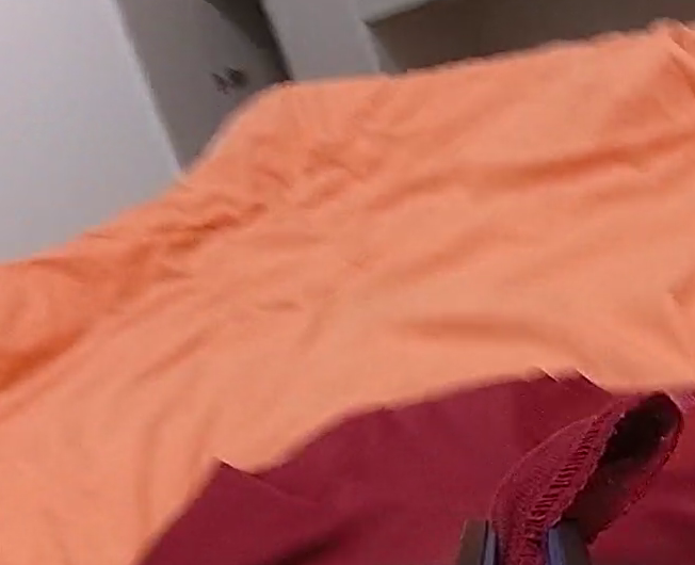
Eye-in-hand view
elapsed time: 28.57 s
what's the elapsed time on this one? 28.57 s
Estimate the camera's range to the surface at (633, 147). The depth is 27.7 inches.
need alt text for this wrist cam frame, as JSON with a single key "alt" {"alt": "Tilted close-up of a gripper holding a folded edge of fabric, with more cloth spread out behind it"}
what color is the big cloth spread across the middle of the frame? Orange
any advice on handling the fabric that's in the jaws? Keep a firm grip on the stitched edge and move slowly so it doesn't slip or snag.
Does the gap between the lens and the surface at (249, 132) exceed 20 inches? yes
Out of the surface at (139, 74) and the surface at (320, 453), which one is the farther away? My answer is the surface at (139, 74).
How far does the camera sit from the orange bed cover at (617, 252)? 21.2 inches or so.
